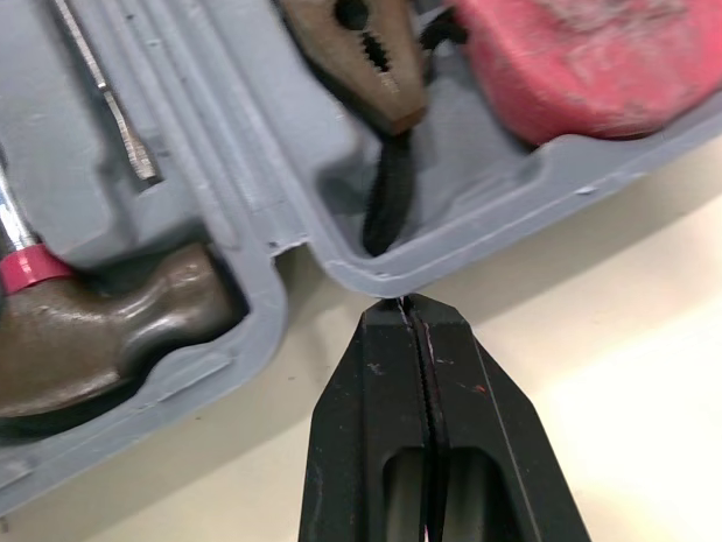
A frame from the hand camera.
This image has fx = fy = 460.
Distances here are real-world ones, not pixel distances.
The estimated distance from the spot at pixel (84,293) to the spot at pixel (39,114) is 4.1 cm.
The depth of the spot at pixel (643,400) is 10.2 cm.
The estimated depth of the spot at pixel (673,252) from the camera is 10.4 cm.
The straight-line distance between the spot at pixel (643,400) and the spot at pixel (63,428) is 12.6 cm.
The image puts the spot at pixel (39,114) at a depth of 10.0 cm.
